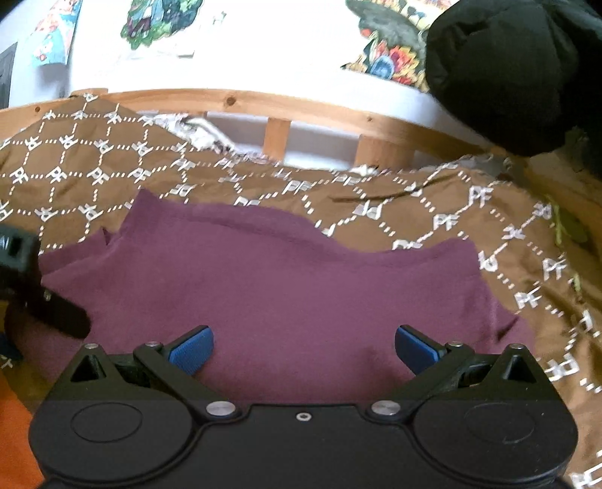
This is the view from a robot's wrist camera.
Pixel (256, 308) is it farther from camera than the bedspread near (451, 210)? No
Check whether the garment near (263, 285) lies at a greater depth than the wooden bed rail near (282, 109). No
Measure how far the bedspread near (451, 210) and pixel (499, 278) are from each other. 115mm
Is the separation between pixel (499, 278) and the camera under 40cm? Yes
